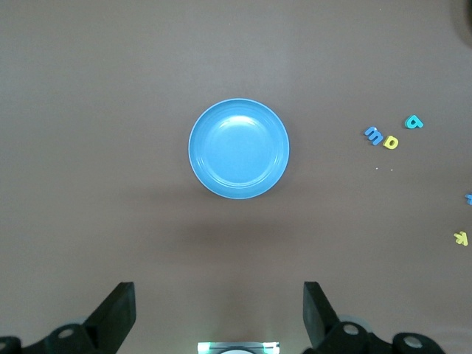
**Question:** How far left or right, up or down, and forward or back must the fingertips move to reach the blue plate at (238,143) (m)? Round it. Use a full sentence.
**Answer:** The fingertips will meet the blue plate after a gripper-frame move of 0.01 m to the right, 0.10 m up and 0.42 m forward.

